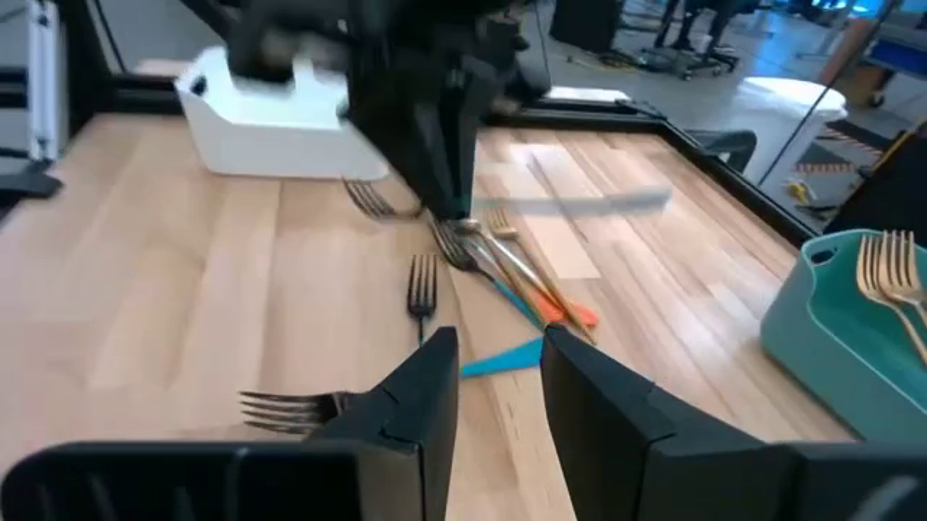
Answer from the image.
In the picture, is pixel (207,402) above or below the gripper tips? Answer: below
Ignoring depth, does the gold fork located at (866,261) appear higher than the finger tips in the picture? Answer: yes
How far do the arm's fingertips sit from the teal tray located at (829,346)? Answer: approx. 30.6 cm
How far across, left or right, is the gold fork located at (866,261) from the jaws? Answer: right 30.8 cm
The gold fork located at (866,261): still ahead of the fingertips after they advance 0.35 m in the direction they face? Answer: no
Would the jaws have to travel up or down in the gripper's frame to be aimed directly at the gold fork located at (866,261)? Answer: down
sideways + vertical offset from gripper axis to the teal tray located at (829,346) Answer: right 23.1 cm; down 10.3 cm
